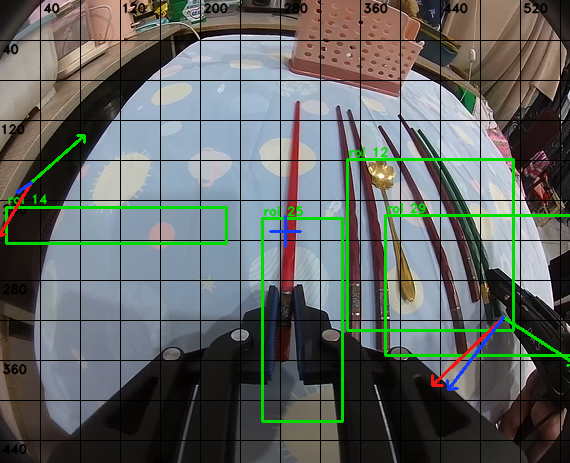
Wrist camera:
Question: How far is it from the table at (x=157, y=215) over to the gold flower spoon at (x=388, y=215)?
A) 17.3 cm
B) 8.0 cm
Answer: A)

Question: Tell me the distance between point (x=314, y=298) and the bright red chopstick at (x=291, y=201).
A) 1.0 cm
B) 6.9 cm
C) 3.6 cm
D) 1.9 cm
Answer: B)

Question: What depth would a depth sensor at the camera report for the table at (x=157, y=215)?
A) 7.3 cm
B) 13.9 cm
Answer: B)

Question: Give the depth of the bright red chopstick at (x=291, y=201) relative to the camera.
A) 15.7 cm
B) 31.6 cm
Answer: A)

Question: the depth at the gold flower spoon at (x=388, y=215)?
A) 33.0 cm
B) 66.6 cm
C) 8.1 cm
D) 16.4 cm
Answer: D)

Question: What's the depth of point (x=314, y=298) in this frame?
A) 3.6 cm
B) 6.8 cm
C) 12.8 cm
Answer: C)

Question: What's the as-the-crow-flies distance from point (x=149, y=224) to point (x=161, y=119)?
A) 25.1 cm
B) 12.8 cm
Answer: B)

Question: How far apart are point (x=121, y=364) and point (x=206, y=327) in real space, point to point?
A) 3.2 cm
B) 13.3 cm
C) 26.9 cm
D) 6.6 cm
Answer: D)

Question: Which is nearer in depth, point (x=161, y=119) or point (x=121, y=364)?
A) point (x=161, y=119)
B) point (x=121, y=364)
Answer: B)

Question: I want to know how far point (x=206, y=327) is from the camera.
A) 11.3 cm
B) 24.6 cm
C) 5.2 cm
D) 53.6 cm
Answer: A)

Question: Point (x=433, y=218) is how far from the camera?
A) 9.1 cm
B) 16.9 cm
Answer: B)

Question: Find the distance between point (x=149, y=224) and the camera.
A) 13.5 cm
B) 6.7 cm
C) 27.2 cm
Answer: A)

